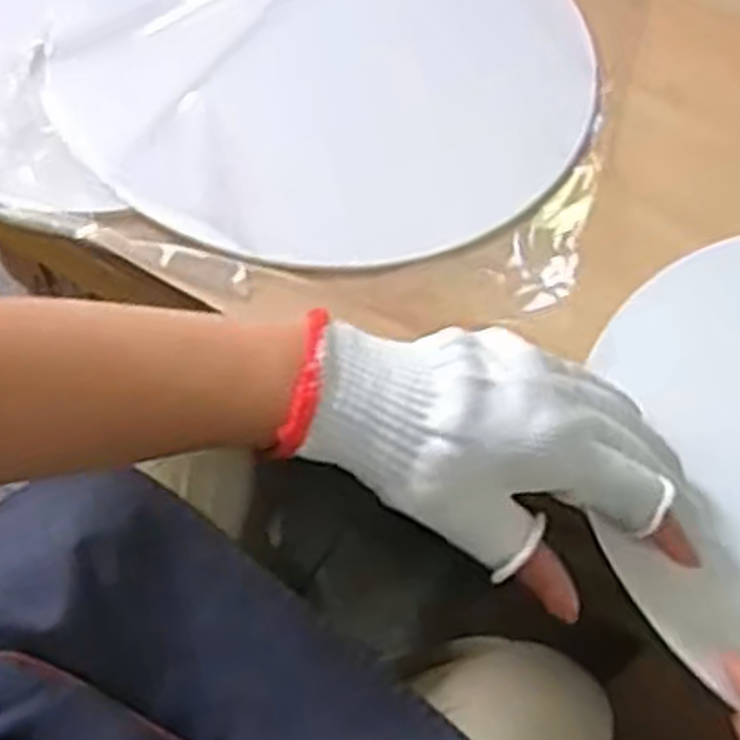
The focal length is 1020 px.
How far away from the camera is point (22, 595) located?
1.891ft

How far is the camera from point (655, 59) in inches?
23.59

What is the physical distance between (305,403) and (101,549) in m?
0.27

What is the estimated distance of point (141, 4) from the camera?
58.6cm

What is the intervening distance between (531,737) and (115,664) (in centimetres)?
23.5

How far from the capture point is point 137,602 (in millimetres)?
584

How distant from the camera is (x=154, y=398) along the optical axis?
39.2cm

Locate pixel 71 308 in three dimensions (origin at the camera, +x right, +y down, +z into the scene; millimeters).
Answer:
(-112, -23, 380)

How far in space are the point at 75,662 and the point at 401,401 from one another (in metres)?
0.30

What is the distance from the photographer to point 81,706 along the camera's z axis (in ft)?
1.76

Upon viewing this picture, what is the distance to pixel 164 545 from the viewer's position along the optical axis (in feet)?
1.96

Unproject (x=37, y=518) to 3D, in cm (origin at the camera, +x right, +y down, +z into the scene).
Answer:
(-20.0, 9.0, 60.3)

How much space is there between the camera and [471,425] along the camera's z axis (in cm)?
38.1

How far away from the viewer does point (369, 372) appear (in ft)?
1.27

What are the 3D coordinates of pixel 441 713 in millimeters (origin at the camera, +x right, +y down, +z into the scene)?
(39, 190, 563)

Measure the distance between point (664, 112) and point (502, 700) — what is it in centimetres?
34.1
